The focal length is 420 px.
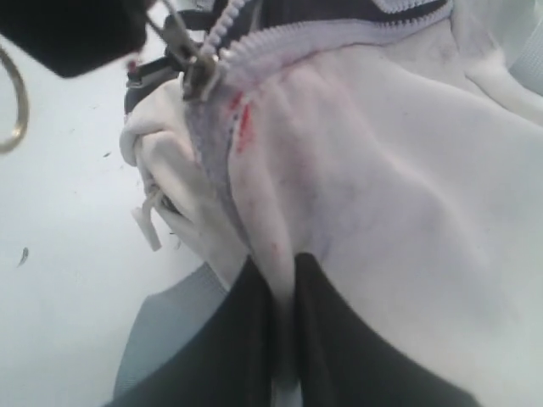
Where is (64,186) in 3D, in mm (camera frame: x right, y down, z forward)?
(-144, 0, 296)

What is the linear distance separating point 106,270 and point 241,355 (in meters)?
0.226

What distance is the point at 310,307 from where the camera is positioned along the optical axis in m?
0.088

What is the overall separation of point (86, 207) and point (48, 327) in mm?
79

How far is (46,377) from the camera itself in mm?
252

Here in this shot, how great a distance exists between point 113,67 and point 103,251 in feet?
0.478

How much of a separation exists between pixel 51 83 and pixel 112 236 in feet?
0.457

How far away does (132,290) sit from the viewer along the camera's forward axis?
266mm

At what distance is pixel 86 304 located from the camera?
266 millimetres

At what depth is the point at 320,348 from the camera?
73 mm

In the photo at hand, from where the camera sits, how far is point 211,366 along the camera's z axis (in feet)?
0.224

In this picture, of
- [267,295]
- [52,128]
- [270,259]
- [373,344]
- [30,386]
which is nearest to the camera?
[373,344]

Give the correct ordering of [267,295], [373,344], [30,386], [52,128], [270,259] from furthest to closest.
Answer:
[52,128] > [30,386] > [270,259] > [267,295] > [373,344]

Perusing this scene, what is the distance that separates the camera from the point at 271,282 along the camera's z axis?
0.101 meters

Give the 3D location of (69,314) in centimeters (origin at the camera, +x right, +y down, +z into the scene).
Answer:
(-12.6, 8.1, 26.5)

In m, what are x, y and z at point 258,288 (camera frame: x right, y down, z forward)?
(-0.003, 0.024, 0.097)

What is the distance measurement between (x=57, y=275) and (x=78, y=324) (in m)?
0.036

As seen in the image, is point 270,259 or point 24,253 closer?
point 270,259

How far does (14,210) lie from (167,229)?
110 mm

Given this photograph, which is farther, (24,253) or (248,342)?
(24,253)

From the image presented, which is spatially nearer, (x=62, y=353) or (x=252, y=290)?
(x=252, y=290)

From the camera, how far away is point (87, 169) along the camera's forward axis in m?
0.299

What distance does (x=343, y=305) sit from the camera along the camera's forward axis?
90 mm
